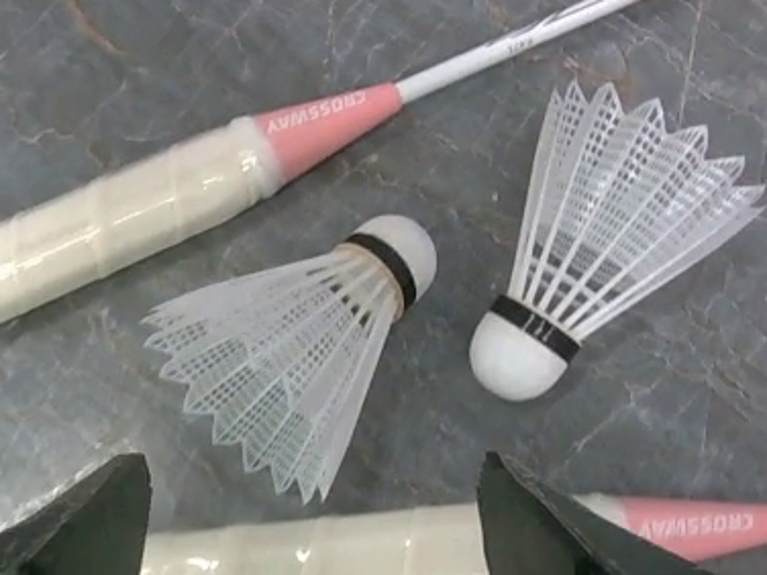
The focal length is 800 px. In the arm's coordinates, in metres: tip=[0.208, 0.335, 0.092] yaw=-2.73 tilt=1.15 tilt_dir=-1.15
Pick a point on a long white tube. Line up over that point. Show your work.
Long white tube: pixel (280, 573)
Going straight down, the gripper lands at: (323, 511)
Offset right in the image ≈ -0.011 m
Offset up in the image ≈ -0.016 m
Image right, in the arm's axes = (cos(yaw), sin(yaw)) = (cos(-2.73), sin(-2.73)) = (-0.916, -0.400)
Image up, in the arm's axes = (-sin(yaw), cos(yaw)) = (0.400, -0.916)
Move = offset right × image right + offset up × image up = -0.011 × (-0.916, -0.400) + (-0.016) × (0.400, -0.916) = (0.004, 0.019) m
New position = tip + move = (0.208, 0.335) + (0.004, 0.019) = (0.212, 0.354) m
Length of the move = √(0.004² + 0.019²) = 0.019 m
Lined up before the move (within 0.02 m)? 0.019 < 0.02, so yes
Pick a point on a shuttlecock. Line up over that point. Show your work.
Shuttlecock: pixel (629, 206)
Going straight down, the gripper lands at: (323, 511)
Offset right in the image ≈ 0.076 m
Offset up in the image ≈ 0.070 m
Image right, in the arm's axes = (cos(yaw), sin(yaw)) = (cos(-2.73), sin(-2.73)) = (-0.916, -0.400)
Image up, in the arm's axes = (-sin(yaw), cos(yaw)) = (0.400, -0.916)
Move = offset right × image right + offset up × image up = 0.076 × (-0.916, -0.400) + 0.070 × (0.400, -0.916) = (-0.042, -0.095) m
New position = tip + move = (0.208, 0.335) + (-0.042, -0.095) = (0.166, 0.240) m
Length of the move = √((-0.042)² + (-0.095)²) = 0.104 m
Lined up before the move (within 0.02 m)? 0.104 ≥ 0.02, so no
